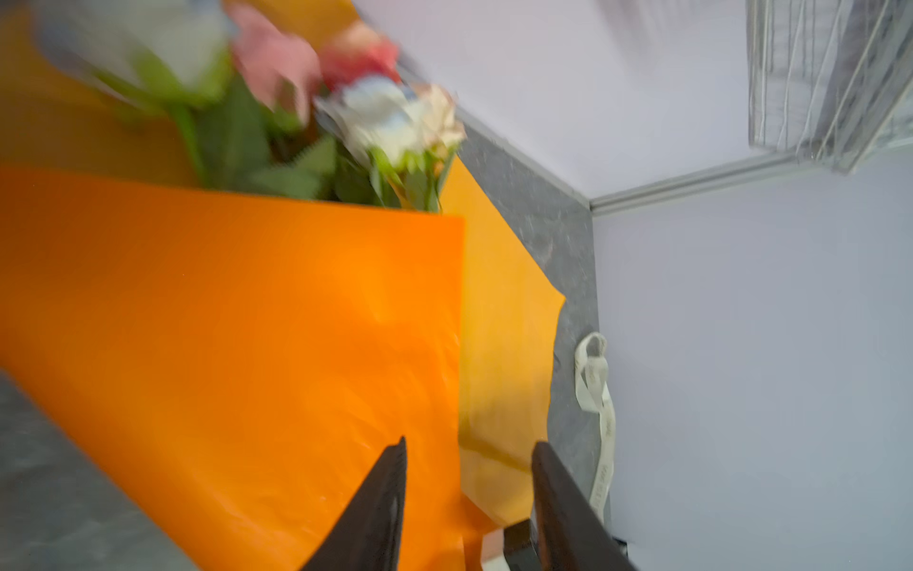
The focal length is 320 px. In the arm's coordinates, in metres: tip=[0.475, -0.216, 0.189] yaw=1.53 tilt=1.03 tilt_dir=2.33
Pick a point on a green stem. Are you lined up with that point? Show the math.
Green stem: pixel (179, 112)
Spot straight below the gripper: (253, 404)
Gap right in the image: about -0.060 m
Gap up in the image: about 0.139 m
Image right, in the arm's axes = (cos(yaw), sin(yaw)) = (cos(1.53), sin(1.53)) = (0.041, 0.999)
Image up, in the arm's axes = (-sin(yaw), cos(yaw)) = (-0.999, 0.041)
Move = gap right * image right + gap up * image up = -0.060 * (0.041, 0.999) + 0.139 * (-0.999, 0.041) = (-0.141, -0.054) m
Goal = tip + move = (0.475, -0.216) + (-0.141, -0.054) = (0.334, -0.270) m
Distance to move = sqrt((-0.141)^2 + (-0.054)^2) = 0.151 m
Lined up (within 0.02 m)? 0.151 >= 0.02, so no
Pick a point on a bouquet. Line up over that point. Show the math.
Bouquet: pixel (296, 122)
Spot straight below the gripper: (253, 404)
Gap right in the image: about -0.008 m (measured parallel to the ground, though from here the point appears right of the landing spot)
Gap up in the image: about 0.159 m
Image right, in the arm's axes = (cos(yaw), sin(yaw)) = (cos(1.53), sin(1.53)) = (0.041, 0.999)
Image up, in the arm's axes = (-sin(yaw), cos(yaw)) = (-0.999, 0.041)
Move = gap right * image right + gap up * image up = -0.008 * (0.041, 0.999) + 0.159 * (-0.999, 0.041) = (-0.159, -0.001) m
Goal = tip + move = (0.475, -0.216) + (-0.159, -0.001) = (0.316, -0.217) m
Distance to move = sqrt((-0.159)^2 + (-0.001)^2) = 0.159 m
Lined up before moving (within 0.02 m)? 0.159 >= 0.02, so no
